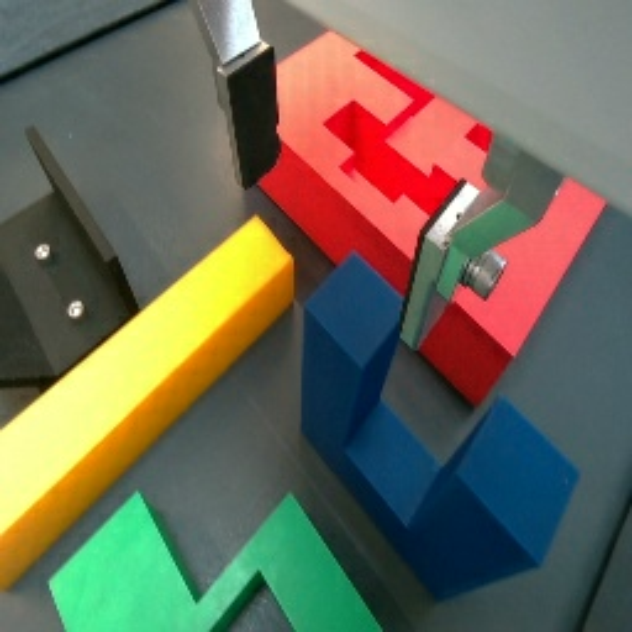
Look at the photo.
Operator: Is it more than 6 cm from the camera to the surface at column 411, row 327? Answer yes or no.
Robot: Yes.
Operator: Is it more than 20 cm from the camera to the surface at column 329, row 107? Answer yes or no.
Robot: Yes.
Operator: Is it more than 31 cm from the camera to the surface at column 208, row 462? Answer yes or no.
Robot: No.
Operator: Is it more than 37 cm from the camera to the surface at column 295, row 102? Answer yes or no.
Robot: No.
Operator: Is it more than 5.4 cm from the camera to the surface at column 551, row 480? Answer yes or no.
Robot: Yes.
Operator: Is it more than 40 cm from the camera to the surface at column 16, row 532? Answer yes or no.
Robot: No.
